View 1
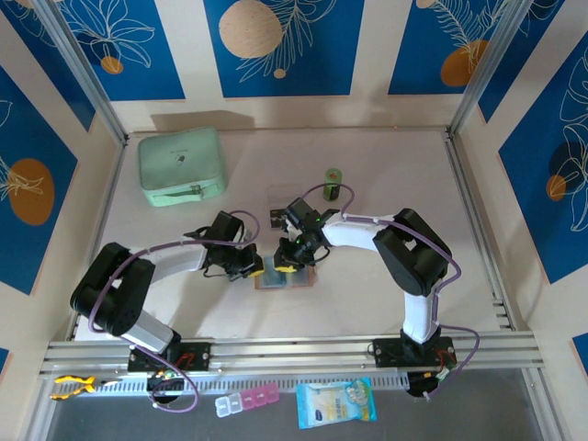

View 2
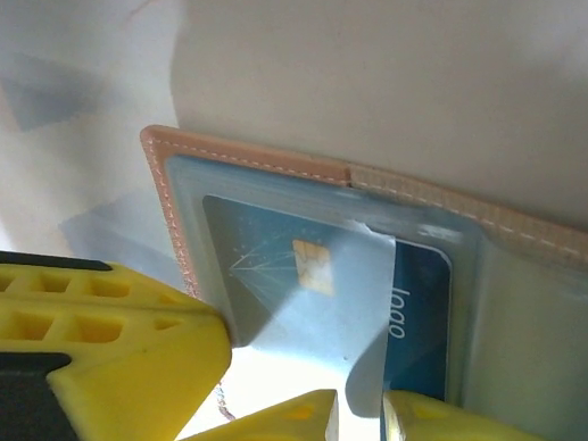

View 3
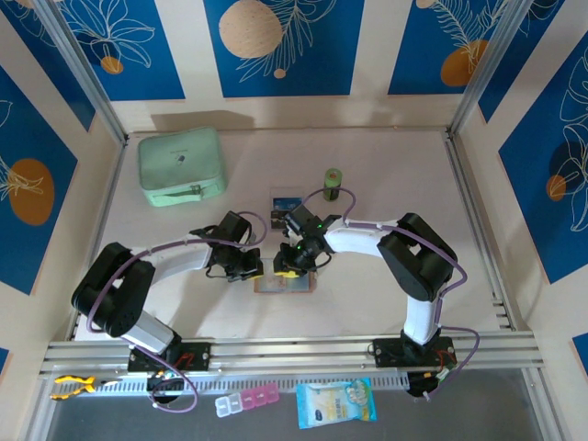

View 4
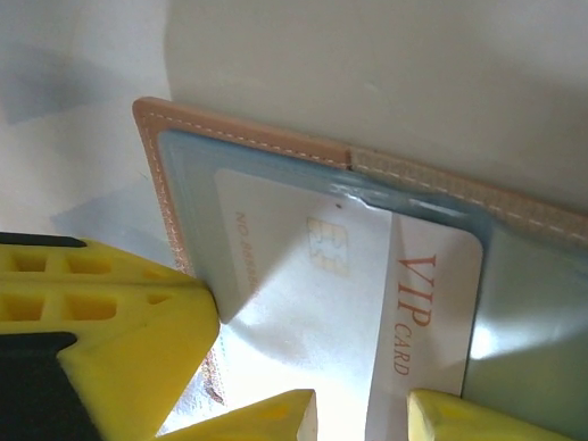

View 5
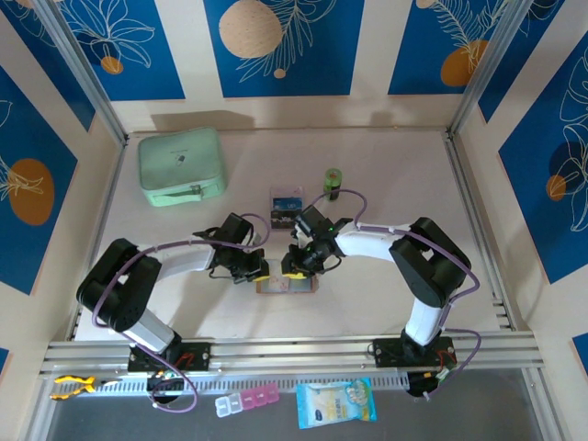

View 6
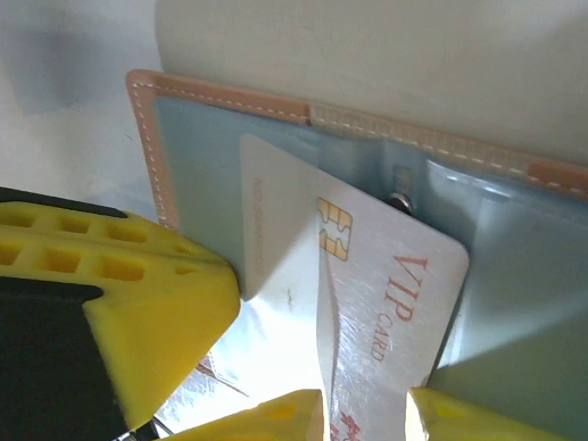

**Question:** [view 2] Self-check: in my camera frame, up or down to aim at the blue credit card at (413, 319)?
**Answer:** Up.

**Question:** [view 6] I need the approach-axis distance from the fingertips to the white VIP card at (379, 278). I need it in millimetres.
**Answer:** 8 mm.

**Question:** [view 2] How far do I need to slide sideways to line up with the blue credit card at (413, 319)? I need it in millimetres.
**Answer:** Right by 8 mm.

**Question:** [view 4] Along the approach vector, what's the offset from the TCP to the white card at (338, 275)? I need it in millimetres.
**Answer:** 9 mm.

